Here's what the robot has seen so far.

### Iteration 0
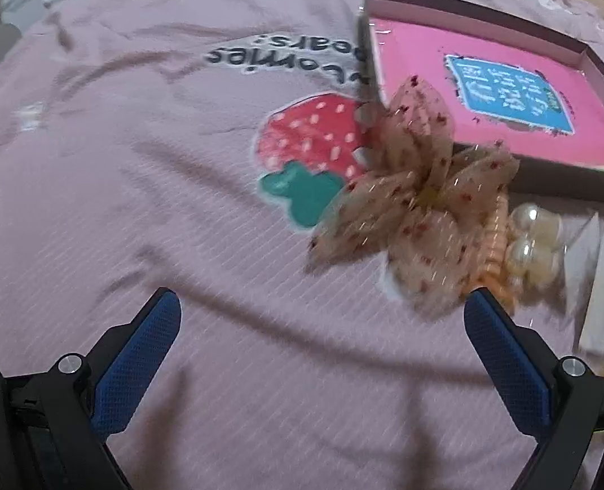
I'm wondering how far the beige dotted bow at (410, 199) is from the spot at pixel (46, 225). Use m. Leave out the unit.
0.214
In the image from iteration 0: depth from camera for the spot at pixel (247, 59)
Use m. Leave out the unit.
0.245

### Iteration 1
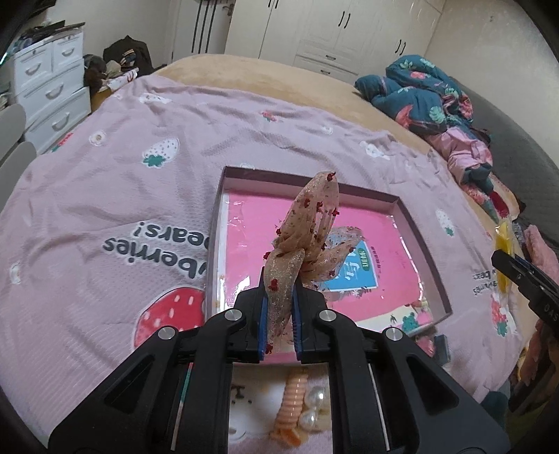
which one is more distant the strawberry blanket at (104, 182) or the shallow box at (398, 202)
shallow box
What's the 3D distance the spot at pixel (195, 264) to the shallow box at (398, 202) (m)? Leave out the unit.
0.340
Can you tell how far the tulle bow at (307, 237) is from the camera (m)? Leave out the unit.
0.113

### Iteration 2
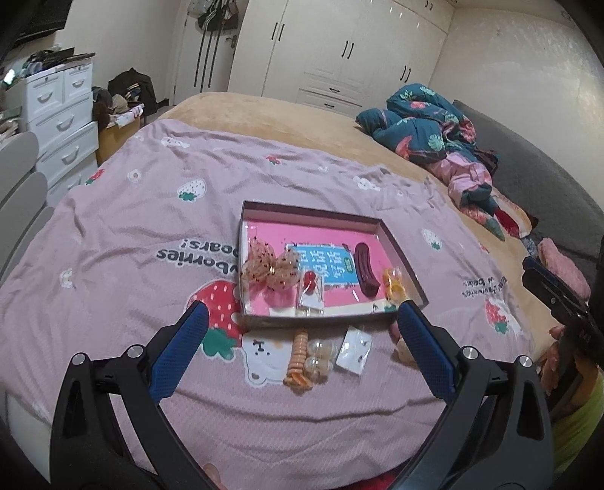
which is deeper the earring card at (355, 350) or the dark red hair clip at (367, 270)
dark red hair clip
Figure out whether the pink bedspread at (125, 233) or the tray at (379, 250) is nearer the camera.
pink bedspread
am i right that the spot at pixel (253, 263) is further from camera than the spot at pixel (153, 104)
No.
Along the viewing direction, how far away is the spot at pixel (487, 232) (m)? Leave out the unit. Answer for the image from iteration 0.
0.172
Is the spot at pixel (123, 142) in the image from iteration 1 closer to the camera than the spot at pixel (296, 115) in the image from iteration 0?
No.
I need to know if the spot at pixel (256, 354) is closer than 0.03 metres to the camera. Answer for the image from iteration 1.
No.
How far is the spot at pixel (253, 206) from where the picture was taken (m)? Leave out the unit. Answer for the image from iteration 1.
0.283
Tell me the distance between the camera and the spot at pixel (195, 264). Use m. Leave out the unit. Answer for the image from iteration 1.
0.205
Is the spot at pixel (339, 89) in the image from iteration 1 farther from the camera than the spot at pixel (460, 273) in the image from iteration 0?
Yes.
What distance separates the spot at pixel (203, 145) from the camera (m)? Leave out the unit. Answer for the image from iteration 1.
0.321
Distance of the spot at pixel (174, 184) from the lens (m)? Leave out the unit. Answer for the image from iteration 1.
0.256
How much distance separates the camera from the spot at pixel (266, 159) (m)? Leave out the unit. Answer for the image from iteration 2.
0.620
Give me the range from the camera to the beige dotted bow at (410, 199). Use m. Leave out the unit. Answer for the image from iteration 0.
0.162
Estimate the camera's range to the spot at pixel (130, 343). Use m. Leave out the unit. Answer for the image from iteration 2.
0.200
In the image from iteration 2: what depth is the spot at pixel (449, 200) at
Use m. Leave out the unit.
0.908
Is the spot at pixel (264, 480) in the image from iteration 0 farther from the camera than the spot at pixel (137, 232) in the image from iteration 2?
No.
